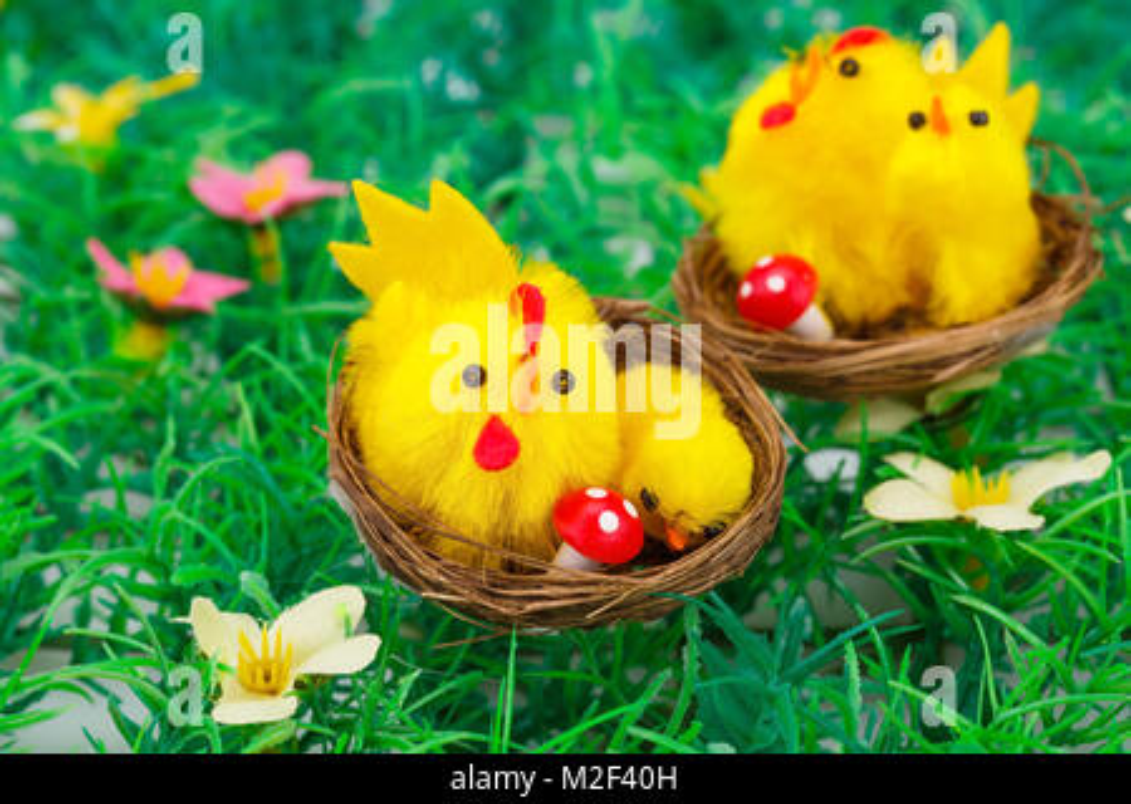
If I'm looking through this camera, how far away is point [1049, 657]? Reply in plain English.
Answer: I'd estimate 27.6 cm.
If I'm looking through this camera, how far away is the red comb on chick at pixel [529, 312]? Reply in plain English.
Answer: I'd estimate 26.8 cm.
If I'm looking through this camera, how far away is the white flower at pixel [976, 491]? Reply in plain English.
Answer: I'd estimate 29.7 cm.
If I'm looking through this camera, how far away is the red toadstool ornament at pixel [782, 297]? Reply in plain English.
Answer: I'd estimate 30.4 cm.
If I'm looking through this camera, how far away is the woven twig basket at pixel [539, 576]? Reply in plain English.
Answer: I'd estimate 26.5 cm.
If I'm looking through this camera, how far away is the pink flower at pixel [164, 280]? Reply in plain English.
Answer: I'd estimate 34.6 cm.
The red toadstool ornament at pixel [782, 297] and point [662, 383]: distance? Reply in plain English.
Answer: My estimate is 3.1 cm.
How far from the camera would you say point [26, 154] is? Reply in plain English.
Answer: 41.0 cm or so.
